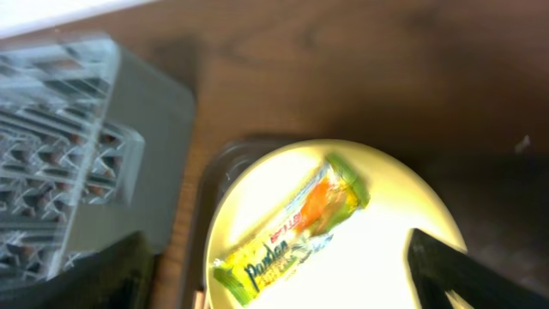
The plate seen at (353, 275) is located 14.5 cm from the end effector's fingertips.
